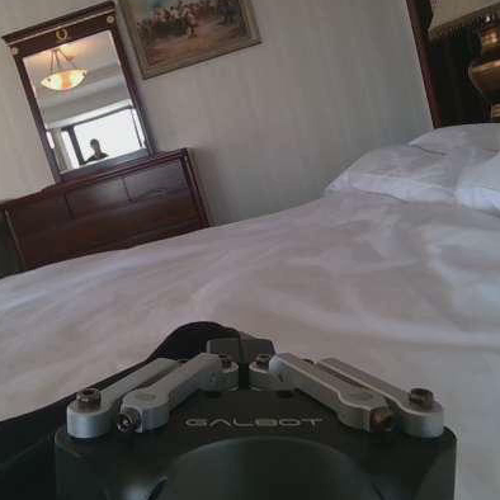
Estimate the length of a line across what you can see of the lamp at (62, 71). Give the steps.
Actual size ≈ 22.5 cm
Opposite edges: (49, 67), (83, 79)
Size in pixels = √((83 − 49)² + (79 − 67)²) = 36 px
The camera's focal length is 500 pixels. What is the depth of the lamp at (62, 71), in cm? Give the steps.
Distance = focal length × actual size / size in pixels = 500 × 22.5 / 36 = 312.5 cm
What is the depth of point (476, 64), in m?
1.94
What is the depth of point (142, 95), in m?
3.22
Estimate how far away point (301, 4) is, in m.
3.10
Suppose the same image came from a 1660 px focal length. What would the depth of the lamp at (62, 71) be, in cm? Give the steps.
Distance = focal length × actual size / size in pixels = 1660 × 22.5 / 36 = 1037.5 cm
